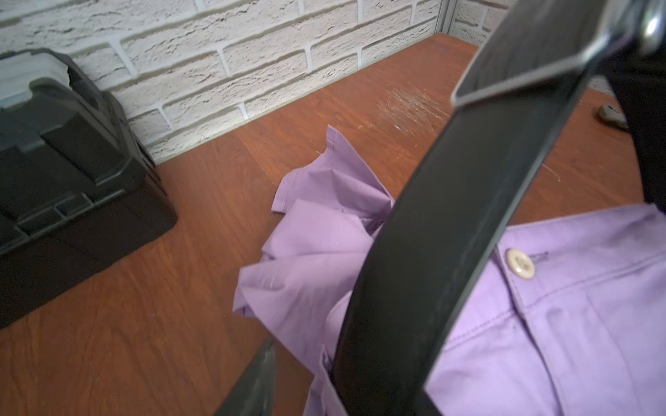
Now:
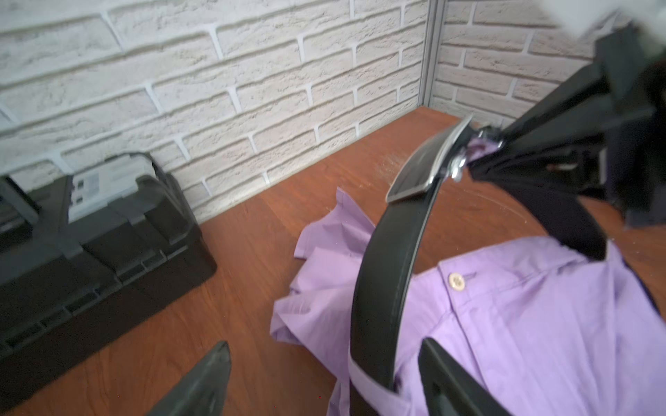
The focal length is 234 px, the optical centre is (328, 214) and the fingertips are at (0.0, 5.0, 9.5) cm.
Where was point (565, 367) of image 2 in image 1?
out of view
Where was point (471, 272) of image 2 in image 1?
[539, 251]
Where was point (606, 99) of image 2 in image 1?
out of view
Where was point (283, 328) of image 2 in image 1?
[248, 307]
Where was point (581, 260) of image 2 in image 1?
out of view
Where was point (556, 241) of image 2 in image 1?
[660, 212]
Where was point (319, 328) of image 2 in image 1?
[297, 313]
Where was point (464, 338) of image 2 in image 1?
[541, 364]
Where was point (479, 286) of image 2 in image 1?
[559, 274]
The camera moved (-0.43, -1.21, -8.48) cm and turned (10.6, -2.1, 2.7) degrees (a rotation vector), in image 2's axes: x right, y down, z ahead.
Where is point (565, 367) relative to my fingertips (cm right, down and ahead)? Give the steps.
Match in image 1: out of view, so can't triangulate
Depth ≈ 15.3 cm
Right of the camera ≈ 15.6 cm
Down from the camera ≈ 9.4 cm
From the fingertips = (right, down, depth) - fingertips = (15.6, 9.4, 15.3) - (0.0, 5.0, 9.5) = (15.6, 4.4, 5.8) cm
Is that point where the fingertips would close? no
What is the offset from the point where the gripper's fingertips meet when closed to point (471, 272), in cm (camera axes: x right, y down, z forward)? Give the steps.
Match in image 1: (539, 251)
Lens distortion: small
Corrected for the turn = (539, 251) rotated by (-10.6, 2.1, -2.7) degrees = (568, 288)
Parallax in x = 568 - 471 = 97 px
Pixels from centre = 568 - 328 = 240 px
Depth = (focal length * move right - pixels from centre * move ahead) / parallax = (234 * (-0.43) - 240 * (-8.48)) / 97 = (-100.62 - (-2035.2)) / 97 = 1934.58 / 97 = 19.9 cm
Right of the camera ≈ 12.1 cm
Down from the camera ≈ 4.6 cm
From the fingertips = (right, down, depth) - fingertips = (12.1, 4.6, 19.9) - (0.0, 5.0, 9.5) = (12.1, -0.4, 10.4) cm
Is that point where the fingertips would close? no
